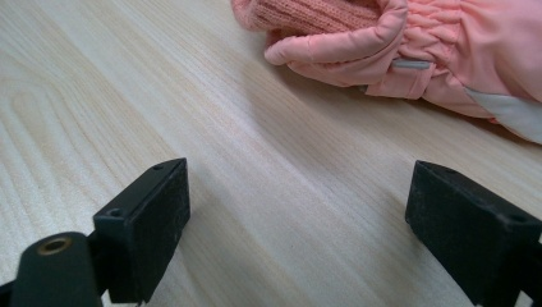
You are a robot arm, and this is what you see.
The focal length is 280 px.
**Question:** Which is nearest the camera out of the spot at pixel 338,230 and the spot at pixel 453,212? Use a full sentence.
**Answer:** Between the spot at pixel 338,230 and the spot at pixel 453,212, the lens is nearest to the spot at pixel 453,212.

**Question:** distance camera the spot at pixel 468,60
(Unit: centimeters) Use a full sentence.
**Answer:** From the lens, the spot at pixel 468,60 is about 9.2 cm away.

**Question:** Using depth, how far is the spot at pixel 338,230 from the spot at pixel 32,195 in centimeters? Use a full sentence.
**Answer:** The distance separating the spot at pixel 338,230 and the spot at pixel 32,195 is roughly 11.7 cm.

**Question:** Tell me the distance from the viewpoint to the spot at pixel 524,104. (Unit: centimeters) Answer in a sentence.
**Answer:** The distance between the camera and the spot at pixel 524,104 comes out to 9.9 cm.

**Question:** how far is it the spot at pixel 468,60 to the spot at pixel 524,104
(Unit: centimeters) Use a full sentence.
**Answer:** Taking depth into account, the spot at pixel 468,60 and the spot at pixel 524,104 are 2.9 cm apart.

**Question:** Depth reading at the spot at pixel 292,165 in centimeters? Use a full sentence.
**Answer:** The photo places the spot at pixel 292,165 at a depth of 11.2 cm.

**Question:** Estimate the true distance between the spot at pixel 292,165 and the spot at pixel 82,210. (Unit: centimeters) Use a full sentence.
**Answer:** The spot at pixel 292,165 and the spot at pixel 82,210 are 8.1 cm apart.

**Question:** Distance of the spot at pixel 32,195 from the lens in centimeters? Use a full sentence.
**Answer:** From where the picture was taken, the spot at pixel 32,195 is about 10.6 cm away.

